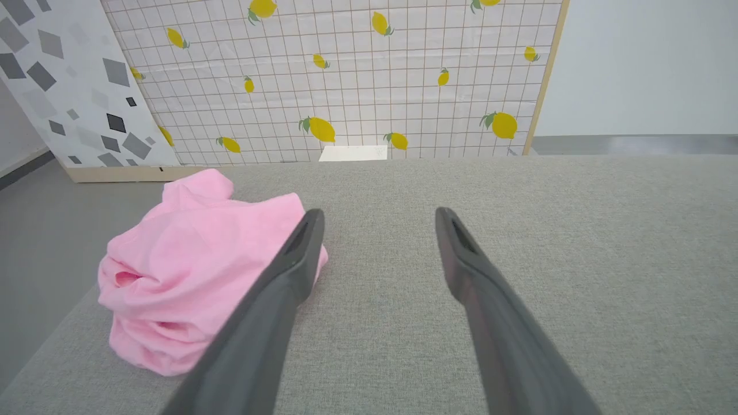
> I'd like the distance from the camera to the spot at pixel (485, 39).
Its depth is about 76.3 cm.
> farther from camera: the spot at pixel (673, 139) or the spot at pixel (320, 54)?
I'd go with the spot at pixel (673, 139).
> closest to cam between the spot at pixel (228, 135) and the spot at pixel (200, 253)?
The spot at pixel (200, 253), I think.
